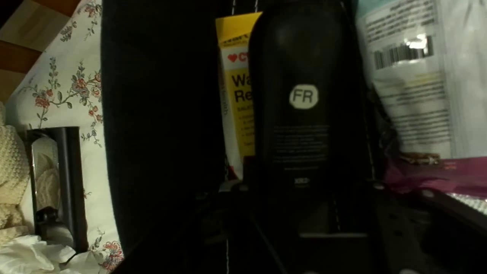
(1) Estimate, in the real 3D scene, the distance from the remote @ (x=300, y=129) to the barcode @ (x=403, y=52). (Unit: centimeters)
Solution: about 6 centimeters
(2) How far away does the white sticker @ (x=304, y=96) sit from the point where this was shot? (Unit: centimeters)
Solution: about 13 centimeters
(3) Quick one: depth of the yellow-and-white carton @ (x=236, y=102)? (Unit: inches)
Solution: about 6 inches
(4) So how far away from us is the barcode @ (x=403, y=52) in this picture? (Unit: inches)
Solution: about 5 inches
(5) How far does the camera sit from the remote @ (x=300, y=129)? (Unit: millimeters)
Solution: about 138 millimeters
